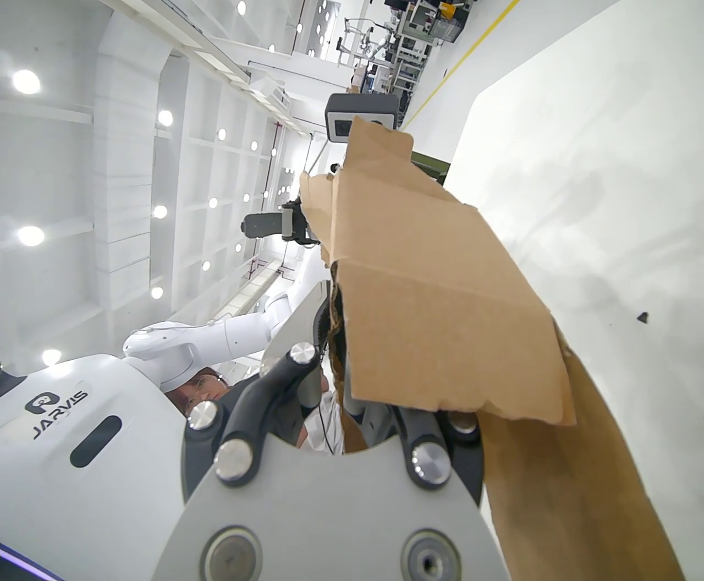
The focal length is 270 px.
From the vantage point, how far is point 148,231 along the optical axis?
13.261ft

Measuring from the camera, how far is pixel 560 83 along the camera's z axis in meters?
0.292

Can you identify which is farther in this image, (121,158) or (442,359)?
(121,158)

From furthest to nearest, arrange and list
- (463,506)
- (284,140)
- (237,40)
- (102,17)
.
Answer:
(284,140) → (237,40) → (102,17) → (463,506)

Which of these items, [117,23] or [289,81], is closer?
[117,23]

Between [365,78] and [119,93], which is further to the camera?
[365,78]

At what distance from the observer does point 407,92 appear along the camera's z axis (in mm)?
3864

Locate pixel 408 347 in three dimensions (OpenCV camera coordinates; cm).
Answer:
(1.6, 1.8, 6.8)

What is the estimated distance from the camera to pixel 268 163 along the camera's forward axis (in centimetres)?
655.0

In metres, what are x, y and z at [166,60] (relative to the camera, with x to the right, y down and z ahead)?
(-2.708, -3.248, 3.644)

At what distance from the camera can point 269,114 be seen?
19.270 feet

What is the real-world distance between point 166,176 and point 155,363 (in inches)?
186.59

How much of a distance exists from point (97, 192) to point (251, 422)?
4.777 meters

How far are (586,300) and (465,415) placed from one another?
0.732 ft

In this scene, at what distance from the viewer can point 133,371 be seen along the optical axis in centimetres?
39.0

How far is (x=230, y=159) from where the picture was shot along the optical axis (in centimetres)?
524.0

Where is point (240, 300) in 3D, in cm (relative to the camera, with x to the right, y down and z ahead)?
(-256.0, 57.7, 628.0)

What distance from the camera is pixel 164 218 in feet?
13.927

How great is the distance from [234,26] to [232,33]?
0.396 ft

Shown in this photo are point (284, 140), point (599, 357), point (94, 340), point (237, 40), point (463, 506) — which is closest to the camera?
point (463, 506)

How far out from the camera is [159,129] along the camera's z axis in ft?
12.449

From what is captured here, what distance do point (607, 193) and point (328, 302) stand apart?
0.883 feet

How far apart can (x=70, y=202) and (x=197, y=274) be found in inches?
91.90
